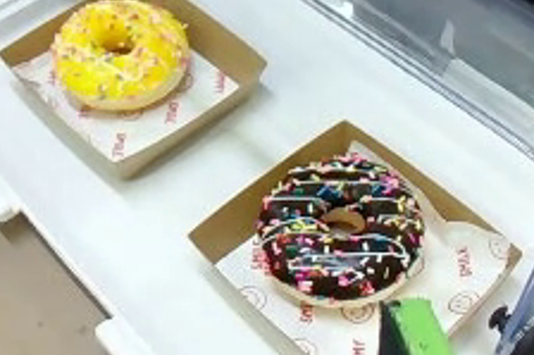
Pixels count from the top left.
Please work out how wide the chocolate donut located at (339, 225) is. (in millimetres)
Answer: 90 mm.
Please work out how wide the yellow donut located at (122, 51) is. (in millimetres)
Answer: 91 mm.
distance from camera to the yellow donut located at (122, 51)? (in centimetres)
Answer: 60 cm.
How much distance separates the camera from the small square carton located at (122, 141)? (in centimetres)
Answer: 56 cm.
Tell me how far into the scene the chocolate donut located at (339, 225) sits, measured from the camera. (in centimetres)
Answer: 47 cm.
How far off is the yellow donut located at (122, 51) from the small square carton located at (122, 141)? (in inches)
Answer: 3 in.
